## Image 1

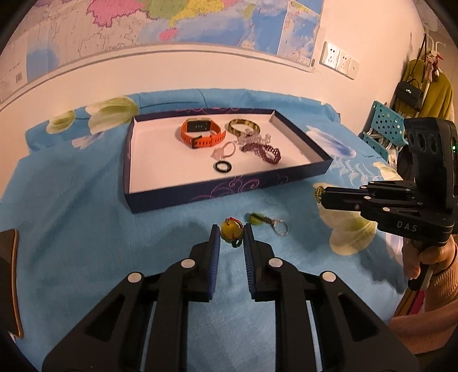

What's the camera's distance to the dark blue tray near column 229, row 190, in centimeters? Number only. 20.0
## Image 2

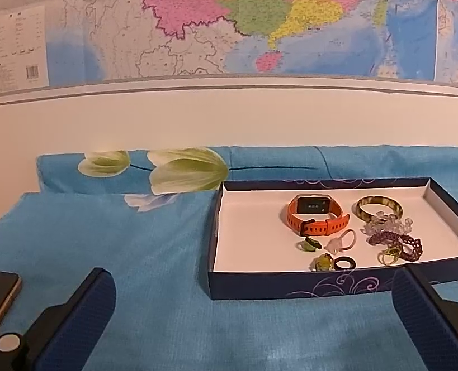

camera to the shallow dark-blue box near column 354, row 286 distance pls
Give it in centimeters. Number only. 28.2
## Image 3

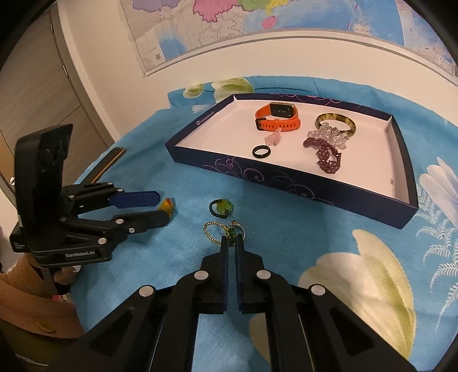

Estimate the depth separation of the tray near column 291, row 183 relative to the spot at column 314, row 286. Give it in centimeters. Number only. 8.0
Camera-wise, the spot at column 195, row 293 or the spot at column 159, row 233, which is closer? spot at column 195, row 293
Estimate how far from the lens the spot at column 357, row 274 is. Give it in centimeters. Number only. 9.4
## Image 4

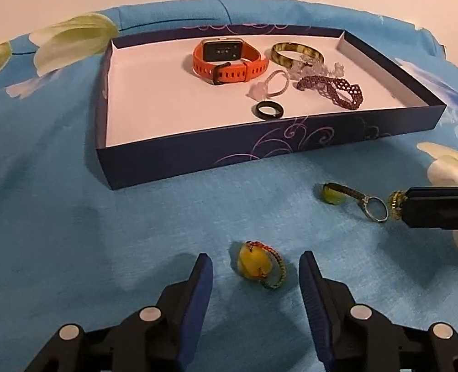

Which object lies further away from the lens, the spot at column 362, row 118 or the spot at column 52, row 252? spot at column 362, row 118
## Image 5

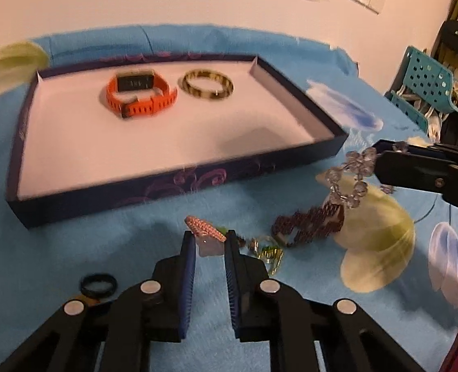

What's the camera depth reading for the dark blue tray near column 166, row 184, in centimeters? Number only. 16.2
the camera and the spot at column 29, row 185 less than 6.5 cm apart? No.
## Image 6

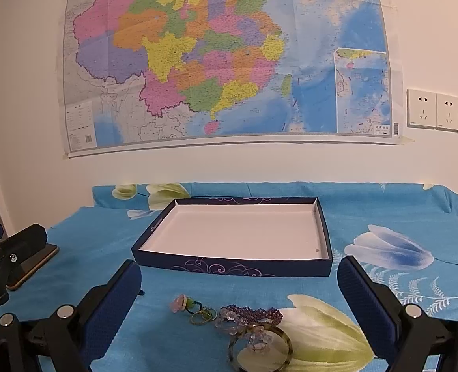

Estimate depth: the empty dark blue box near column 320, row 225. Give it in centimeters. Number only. 38.6
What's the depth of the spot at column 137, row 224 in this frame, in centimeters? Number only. 49.0
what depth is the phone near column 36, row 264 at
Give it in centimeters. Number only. 33.2
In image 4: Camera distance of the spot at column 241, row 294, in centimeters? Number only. 12.3
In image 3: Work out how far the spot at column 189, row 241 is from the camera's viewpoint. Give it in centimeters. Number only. 15.4
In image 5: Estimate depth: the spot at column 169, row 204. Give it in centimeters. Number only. 17.3
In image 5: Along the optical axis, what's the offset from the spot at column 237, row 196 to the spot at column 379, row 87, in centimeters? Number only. 59.6
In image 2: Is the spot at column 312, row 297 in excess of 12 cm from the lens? Yes.
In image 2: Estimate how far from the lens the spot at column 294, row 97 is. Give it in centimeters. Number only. 50.1
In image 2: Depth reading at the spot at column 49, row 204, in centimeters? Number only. 45.9
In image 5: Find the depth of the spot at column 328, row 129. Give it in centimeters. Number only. 26.0
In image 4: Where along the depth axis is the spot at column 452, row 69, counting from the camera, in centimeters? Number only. 39.4
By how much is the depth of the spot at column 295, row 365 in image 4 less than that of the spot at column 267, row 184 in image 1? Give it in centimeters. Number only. 12.1
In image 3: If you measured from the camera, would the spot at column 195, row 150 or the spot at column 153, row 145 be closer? spot at column 195, row 150
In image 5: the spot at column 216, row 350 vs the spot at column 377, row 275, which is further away spot at column 377, row 275
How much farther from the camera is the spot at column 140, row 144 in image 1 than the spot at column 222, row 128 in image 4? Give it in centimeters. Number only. 9.7
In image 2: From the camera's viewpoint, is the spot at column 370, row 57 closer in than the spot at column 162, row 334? No.
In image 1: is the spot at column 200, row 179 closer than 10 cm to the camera No.
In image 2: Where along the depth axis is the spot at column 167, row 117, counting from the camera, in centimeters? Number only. 51.8
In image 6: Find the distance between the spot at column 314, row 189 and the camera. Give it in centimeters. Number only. 51.2
